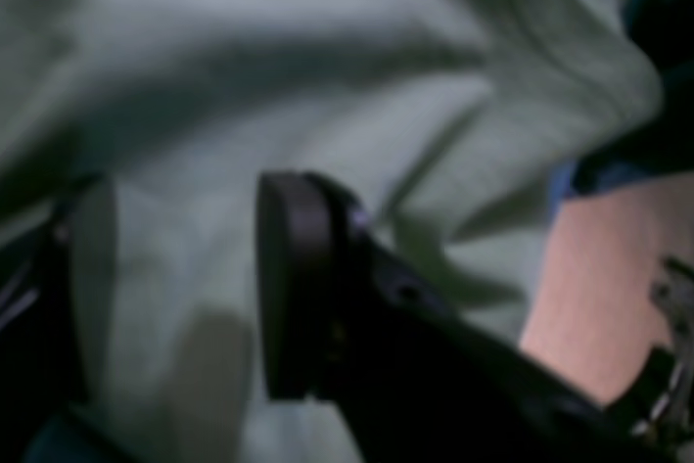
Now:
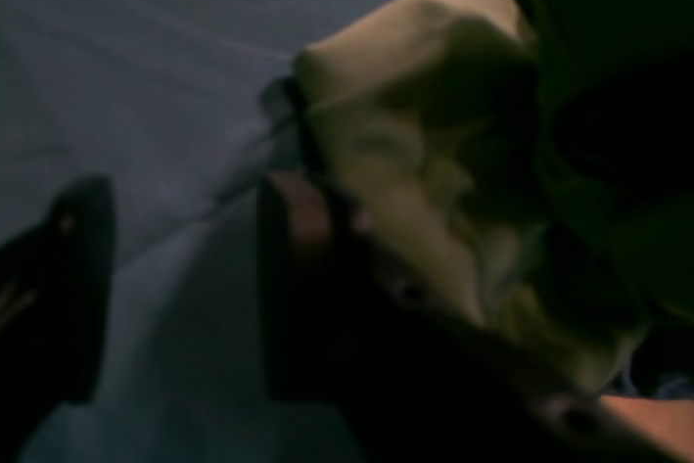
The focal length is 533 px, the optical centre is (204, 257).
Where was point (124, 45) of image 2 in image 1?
out of view
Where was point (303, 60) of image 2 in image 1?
out of view
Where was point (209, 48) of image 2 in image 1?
out of view
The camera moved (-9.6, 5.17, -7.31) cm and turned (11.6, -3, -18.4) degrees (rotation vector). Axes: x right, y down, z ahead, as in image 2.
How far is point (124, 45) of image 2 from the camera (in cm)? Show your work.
Same point in image 1: out of view, so can't triangulate
Estimated depth: about 16.9 cm
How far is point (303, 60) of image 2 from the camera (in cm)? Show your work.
Same point in image 1: out of view, so can't triangulate
Estimated depth: about 18.7 cm
